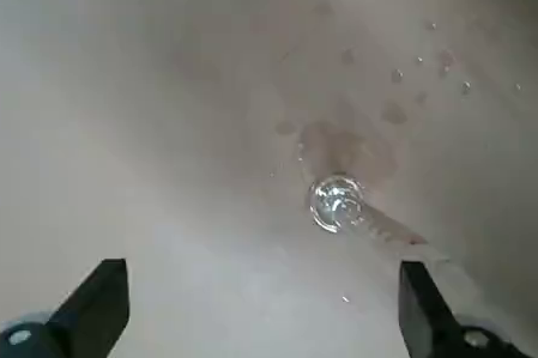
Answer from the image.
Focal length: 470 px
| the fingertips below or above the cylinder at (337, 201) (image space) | below |
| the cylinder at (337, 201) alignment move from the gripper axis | right by 0.05 m, down by 0.07 m |
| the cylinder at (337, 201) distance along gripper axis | 0.30 m |
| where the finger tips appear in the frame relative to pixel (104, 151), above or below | below |
